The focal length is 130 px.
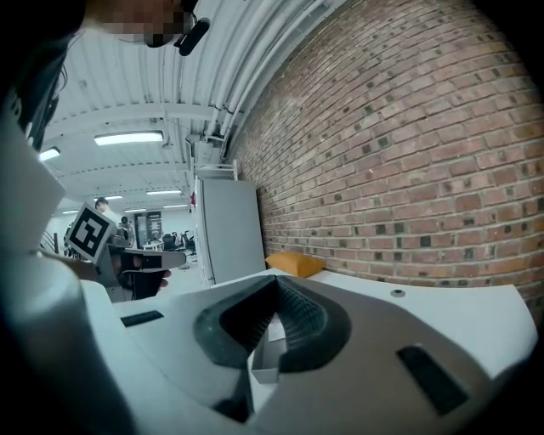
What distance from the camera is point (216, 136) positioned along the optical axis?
5.757ft

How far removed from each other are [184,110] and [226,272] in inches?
84.54

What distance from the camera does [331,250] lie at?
2.159 feet

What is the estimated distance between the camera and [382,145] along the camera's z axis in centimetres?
39.3

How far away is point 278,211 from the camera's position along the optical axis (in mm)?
1052

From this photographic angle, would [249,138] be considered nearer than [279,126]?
No

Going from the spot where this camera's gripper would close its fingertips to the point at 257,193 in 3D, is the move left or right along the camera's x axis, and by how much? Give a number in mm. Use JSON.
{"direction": "left", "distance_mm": 173}

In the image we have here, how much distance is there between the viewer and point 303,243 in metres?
0.845

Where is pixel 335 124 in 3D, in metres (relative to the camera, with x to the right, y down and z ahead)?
(0.312, -0.472, 0.547)

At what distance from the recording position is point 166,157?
7.786 ft

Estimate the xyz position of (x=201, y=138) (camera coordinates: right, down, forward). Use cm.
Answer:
(-131.3, -137.5, 189.1)

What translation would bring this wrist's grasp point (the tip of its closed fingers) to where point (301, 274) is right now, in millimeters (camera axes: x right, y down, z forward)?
(136, 240, 484)

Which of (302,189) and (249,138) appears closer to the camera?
(302,189)

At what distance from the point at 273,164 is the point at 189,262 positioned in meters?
3.936

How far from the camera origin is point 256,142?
1280 mm

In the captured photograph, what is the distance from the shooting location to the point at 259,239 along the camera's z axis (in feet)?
3.912

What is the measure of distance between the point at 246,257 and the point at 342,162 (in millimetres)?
1013

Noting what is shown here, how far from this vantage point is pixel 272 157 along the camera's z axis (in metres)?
1.050

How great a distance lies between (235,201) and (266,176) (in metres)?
0.367

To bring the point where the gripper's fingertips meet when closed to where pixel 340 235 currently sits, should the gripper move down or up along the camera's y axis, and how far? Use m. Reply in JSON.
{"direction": "down", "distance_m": 0.051}

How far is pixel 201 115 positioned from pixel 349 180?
2.058m

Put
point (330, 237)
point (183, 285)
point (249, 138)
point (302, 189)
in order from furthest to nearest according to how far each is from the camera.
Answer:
point (183, 285) → point (249, 138) → point (302, 189) → point (330, 237)

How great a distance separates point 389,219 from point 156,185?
522.9 centimetres

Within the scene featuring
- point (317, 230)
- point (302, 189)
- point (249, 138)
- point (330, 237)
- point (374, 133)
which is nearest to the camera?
point (374, 133)

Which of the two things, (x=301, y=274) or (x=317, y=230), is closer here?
(x=301, y=274)

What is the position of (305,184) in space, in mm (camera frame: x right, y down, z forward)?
(191, -192, 780)

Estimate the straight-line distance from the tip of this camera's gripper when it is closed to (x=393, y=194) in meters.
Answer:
0.562
